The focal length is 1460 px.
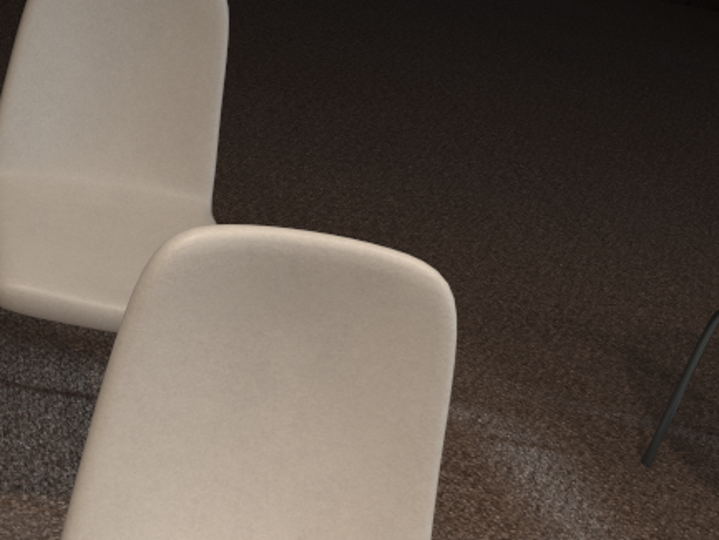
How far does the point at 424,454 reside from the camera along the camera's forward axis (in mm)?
1709

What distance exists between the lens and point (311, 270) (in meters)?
1.62

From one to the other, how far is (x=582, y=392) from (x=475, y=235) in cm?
88

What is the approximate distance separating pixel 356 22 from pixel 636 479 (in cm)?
347

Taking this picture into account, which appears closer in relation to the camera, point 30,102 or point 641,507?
point 30,102

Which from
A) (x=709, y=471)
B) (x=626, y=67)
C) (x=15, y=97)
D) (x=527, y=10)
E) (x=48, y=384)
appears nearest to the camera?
(x=15, y=97)

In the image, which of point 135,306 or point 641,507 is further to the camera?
point 641,507

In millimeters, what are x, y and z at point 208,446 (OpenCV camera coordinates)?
(-172, 198, 1669)

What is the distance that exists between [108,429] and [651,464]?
6.58 ft

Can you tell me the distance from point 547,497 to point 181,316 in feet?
5.45

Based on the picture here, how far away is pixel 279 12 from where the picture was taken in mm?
6160

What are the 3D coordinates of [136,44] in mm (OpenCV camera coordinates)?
(-410, -416, 2647)

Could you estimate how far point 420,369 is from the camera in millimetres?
1681

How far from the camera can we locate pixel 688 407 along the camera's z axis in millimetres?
3678

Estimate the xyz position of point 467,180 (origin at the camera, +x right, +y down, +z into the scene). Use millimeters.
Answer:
(346, -294, 4788)

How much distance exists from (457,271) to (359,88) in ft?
5.06

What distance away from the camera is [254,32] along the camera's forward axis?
18.9 ft

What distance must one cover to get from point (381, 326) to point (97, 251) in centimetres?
94

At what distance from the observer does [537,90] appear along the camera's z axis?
6.07 meters

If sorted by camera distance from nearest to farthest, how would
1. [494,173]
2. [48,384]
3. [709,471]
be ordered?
1. [48,384]
2. [709,471]
3. [494,173]

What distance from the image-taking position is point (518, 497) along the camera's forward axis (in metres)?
3.06

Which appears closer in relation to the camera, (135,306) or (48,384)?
(135,306)

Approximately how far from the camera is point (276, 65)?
5.41 m
